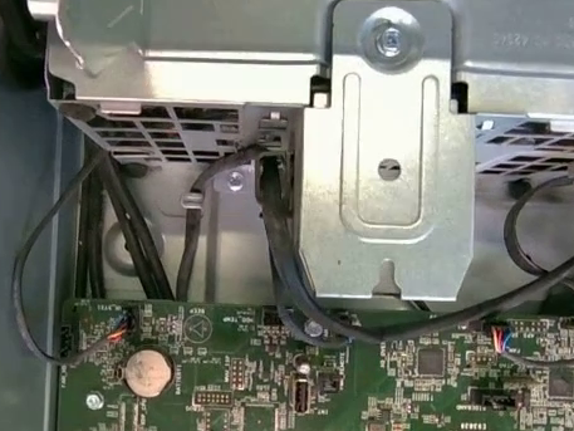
Range to the motherboard at (x=444, y=388)?
A. 219 millimetres
B. 144 millimetres
C. 95 millimetres
Answer: A.
Could you work out the distance between the coin battery at (x=148, y=372) and the surface at (x=320, y=150)?
A. 225 millimetres
B. 124 millimetres
Answer: B.
I need to know: is the coin battery at (x=148, y=372) over 110 millimetres from the camera?
A. Yes
B. No
Answer: A.
From the camera's point of view, which is nearer: the surface at (x=38, y=93) or the surface at (x=162, y=265)?
A. the surface at (x=162, y=265)
B. the surface at (x=38, y=93)
Answer: B.
How far away does the surface at (x=320, y=150) sit from the point where this was shot?
A. 212 millimetres
B. 141 millimetres
C. 94 millimetres
D. 63 millimetres
Answer: B.
Compute the depth of the surface at (x=415, y=248) in camera coordinates.
A. 140 millimetres
B. 220 millimetres
Answer: A.
